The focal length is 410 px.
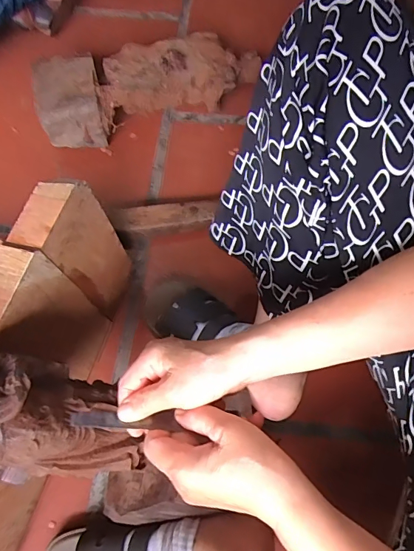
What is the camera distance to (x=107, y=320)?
1.924 ft

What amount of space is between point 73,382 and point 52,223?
0.157 metres

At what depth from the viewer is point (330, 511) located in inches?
10.73

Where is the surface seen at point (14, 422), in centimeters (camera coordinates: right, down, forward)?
(-14.6, 11.1, 31.2)

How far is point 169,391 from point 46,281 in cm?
18.9

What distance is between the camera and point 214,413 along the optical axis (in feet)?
1.037

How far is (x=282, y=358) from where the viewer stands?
32.4cm

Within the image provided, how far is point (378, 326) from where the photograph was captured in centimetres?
30.9

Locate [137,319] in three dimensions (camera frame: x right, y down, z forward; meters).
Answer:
(-0.101, 0.063, 0.594)

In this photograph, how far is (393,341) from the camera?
31.5cm

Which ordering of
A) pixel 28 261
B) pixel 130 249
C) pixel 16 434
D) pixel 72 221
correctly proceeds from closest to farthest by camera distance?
pixel 16 434 → pixel 28 261 → pixel 72 221 → pixel 130 249

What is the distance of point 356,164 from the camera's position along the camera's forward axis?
0.329 metres

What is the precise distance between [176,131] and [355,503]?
63.7cm

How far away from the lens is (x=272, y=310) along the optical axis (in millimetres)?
442

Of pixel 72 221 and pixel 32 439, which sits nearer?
pixel 32 439

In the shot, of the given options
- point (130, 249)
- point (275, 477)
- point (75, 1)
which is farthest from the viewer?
point (75, 1)

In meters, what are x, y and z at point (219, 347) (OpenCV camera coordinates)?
(0.010, 0.057, 0.324)

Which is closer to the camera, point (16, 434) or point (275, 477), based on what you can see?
point (275, 477)

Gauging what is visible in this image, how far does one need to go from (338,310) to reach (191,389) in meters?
0.128

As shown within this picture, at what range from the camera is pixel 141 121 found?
0.730 meters

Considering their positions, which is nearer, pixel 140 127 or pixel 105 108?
pixel 105 108

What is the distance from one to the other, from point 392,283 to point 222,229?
225mm

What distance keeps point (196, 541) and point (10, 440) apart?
222 mm
